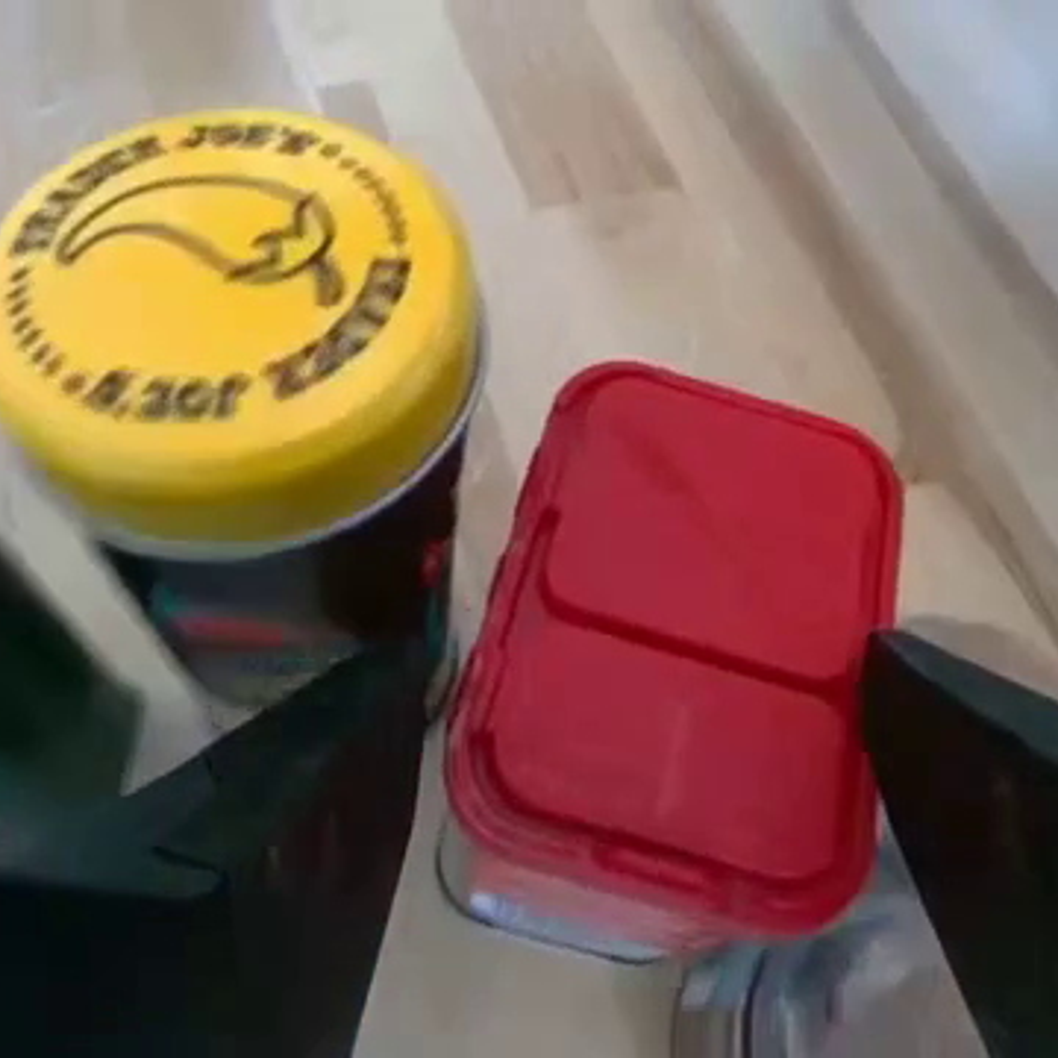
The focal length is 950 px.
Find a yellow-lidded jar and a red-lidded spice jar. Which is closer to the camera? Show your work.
Yellow-lidded jar: at (227, 318), depth ≈ 8.0 cm
Red-lidded spice jar: at (674, 645), depth ≈ 10.3 cm
Compare the depths: 8.0 < 10.3
Answer: yellow-lidded jar
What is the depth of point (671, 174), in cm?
24.6
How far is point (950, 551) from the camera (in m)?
0.206
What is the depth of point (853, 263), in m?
0.241
